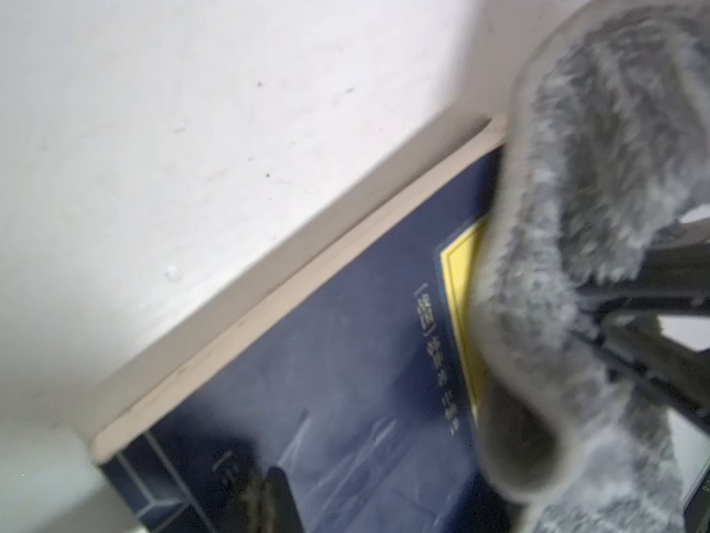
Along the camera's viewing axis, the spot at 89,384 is 7.5 cm out.
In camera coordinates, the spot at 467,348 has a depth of 14.4 cm.
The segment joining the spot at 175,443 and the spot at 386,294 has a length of 5.7 cm.
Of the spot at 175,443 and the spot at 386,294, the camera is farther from the spot at 386,294.
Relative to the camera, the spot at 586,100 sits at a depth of 11.7 cm.
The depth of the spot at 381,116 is 10.2 cm.
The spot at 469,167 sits 11.9 cm from the camera.
